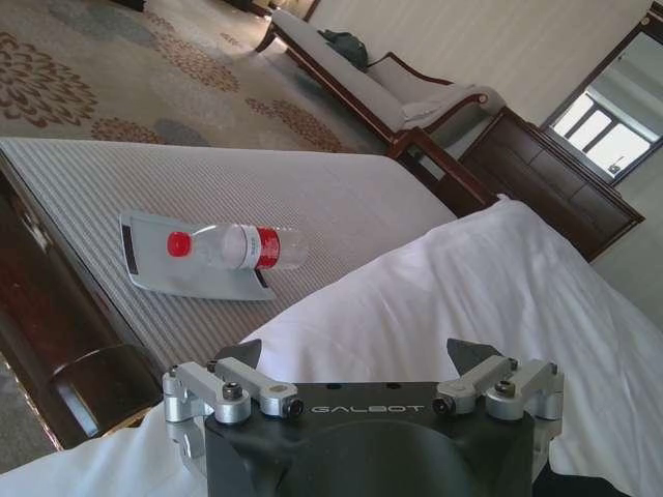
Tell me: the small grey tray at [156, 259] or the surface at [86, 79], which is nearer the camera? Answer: the small grey tray at [156, 259]
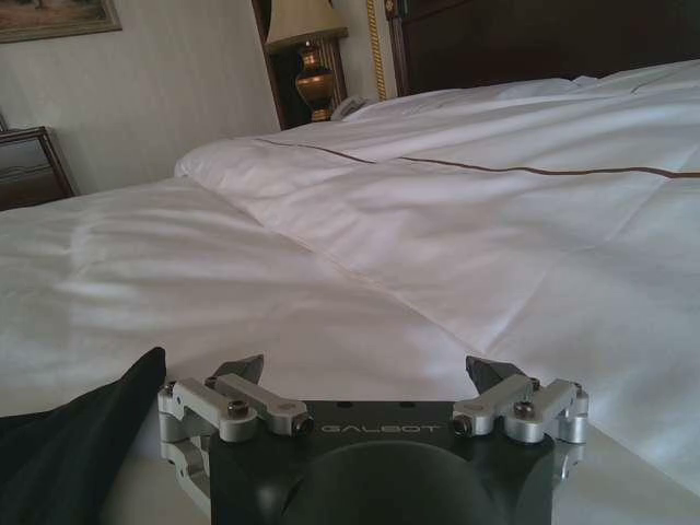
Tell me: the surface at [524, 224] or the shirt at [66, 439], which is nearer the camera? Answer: the shirt at [66, 439]
